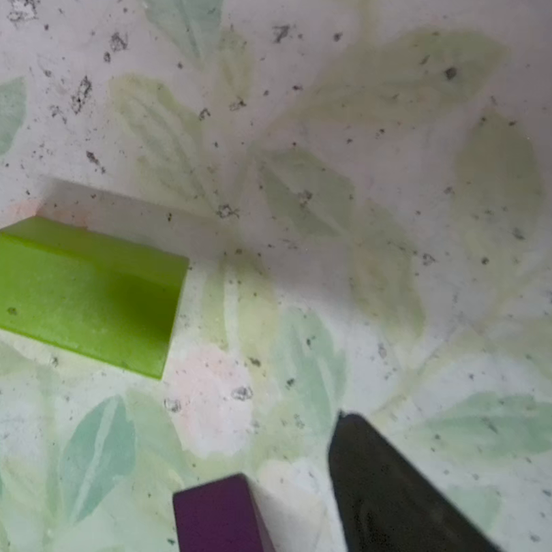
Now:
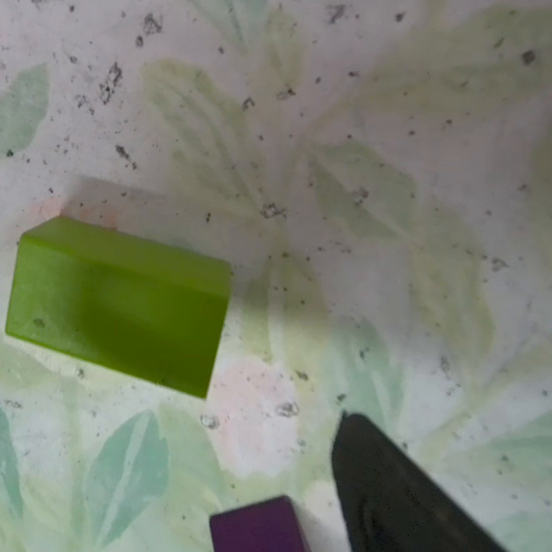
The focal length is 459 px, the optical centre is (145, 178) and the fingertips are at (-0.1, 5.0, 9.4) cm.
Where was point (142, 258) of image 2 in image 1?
[107, 253]
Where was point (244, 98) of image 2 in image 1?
[200, 109]
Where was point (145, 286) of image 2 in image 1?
[112, 280]
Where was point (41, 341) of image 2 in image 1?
[18, 330]
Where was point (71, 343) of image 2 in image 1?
[44, 331]
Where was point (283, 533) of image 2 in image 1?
[239, 509]
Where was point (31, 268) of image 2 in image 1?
[5, 262]
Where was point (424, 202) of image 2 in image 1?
[361, 203]
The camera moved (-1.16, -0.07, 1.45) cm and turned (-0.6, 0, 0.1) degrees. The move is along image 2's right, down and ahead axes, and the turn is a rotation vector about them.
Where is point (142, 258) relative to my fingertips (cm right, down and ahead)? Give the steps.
In image 1: (107, 253)
Lens distortion: small
Without the rotation = (107, 253) rotated by (0.6, 0, -0.1) degrees = (107, 248)
Shift in x = 107 - 142 = -35 px
Pixels from centre = 107 - 145 = -38 px
Depth = (focal length · move right - pixels from centre · move ahead) / shift = (459 · (-1.16) - (-38) · 1.45) / (-35) = (-532.44 - (-55.1)) / (-35) = -477.34 / (-35) = 13.6 cm
Right of the camera ≈ -0.1 cm
Down from the camera ≈ 2.2 cm
Offset = (right, down, depth) - fingertips = (-0.1, 2.2, 13.6) - (-0.1, 5.0, 9.4) = (0.0, -2.8, 4.2) cm
Is that point where the fingertips would close? no
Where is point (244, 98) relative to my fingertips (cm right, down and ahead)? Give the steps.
In image 1: (200, 109)
Lens distortion: small
Without the rotation = (200, 109) rotated by (0.6, 0, -0.1) degrees = (200, 104)
Shift in x = 200 - 244 = -44 px
Pixels from centre = 200 - 145 = 55 px
Depth = (focal length · move right - pixels from centre · move ahead) / shift = (459 · (-1.16) - 55 · 1.45) / (-44) = (-532.44 - 79.75) / (-44) = -612.19 / (-44) = 13.9 cm
Right of the camera = (x - centre x) · depth / focal length = (244 - 145) · 13.9 / 459 = 3.0 cm
Down from the camera = (y - centre y) · depth / focal length = (98 - 178) · 13.9 / 459 = -2.4 cm
Offset = (right, down, depth) - fingertips = (3.0, -2.4, 13.9) - (-0.1, 5.0, 9.4) = (3.1, -7.4, 4.5) cm
Is that point where the fingertips would close? no
